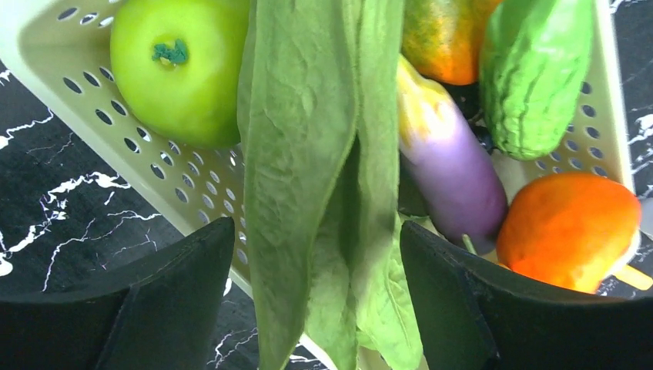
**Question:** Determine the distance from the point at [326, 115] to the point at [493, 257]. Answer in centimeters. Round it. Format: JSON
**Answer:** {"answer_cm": 17}

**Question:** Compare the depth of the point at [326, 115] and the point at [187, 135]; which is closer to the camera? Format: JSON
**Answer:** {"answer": "point at [326, 115]"}

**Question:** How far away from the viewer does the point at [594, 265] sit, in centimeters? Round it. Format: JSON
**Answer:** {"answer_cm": 17}

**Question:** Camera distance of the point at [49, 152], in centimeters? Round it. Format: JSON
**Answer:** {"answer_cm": 20}

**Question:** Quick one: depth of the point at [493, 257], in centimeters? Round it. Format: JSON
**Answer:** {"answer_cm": 21}

